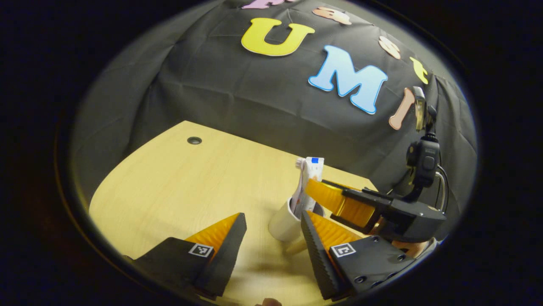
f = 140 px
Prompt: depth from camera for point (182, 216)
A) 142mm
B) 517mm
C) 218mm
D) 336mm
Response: C) 218mm

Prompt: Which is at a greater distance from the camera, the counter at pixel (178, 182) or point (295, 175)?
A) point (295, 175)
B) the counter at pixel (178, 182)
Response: A) point (295, 175)

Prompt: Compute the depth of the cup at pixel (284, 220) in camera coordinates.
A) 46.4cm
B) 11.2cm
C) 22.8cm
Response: C) 22.8cm

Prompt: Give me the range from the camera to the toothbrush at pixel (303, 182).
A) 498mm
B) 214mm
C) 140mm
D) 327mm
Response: B) 214mm

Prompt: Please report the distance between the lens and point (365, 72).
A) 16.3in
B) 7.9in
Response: A) 16.3in

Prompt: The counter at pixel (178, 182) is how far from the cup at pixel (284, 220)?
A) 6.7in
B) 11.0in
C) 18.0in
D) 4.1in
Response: B) 11.0in

